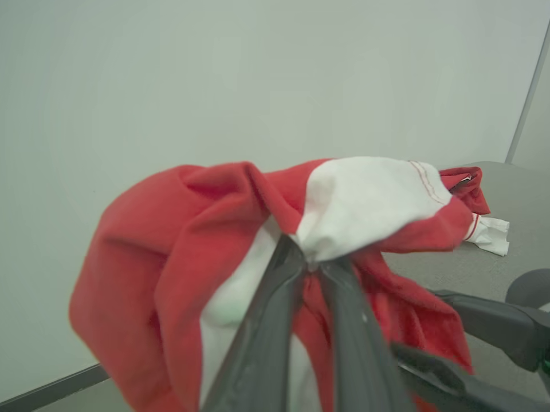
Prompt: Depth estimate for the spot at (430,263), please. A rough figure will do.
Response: 18in

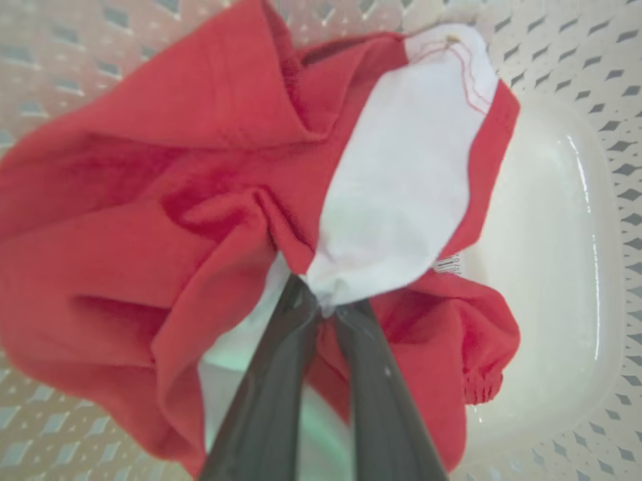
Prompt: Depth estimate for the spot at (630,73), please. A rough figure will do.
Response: 5in

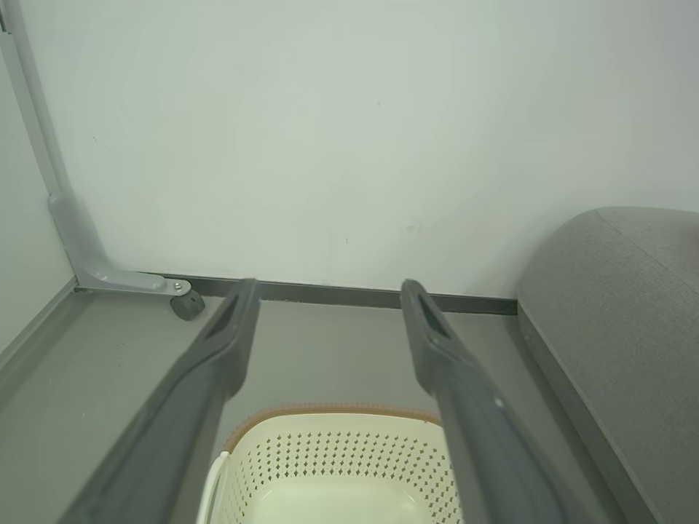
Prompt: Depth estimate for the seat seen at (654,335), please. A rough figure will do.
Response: 18in

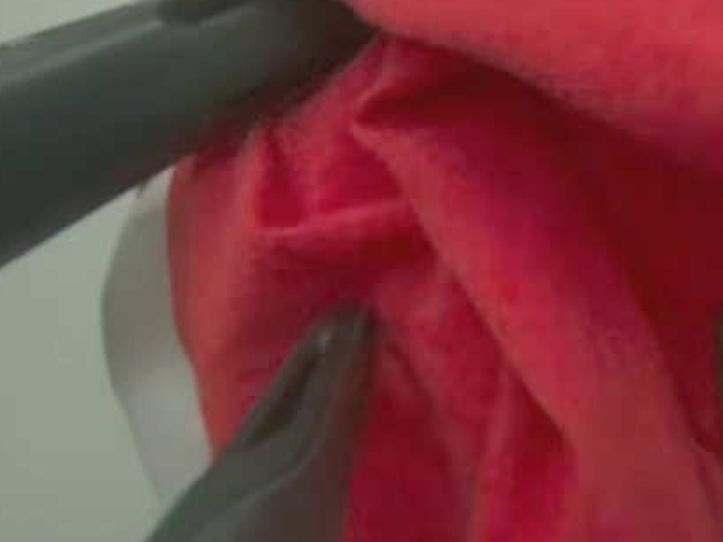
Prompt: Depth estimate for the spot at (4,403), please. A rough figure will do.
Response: 29in

